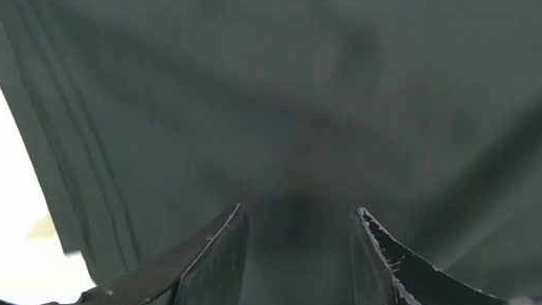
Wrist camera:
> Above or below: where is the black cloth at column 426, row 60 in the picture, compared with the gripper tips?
Above.
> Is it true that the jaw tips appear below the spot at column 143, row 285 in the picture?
No.
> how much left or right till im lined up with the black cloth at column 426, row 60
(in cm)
Right by 5.6 cm.
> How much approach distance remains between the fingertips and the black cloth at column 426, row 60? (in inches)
2.7 in.
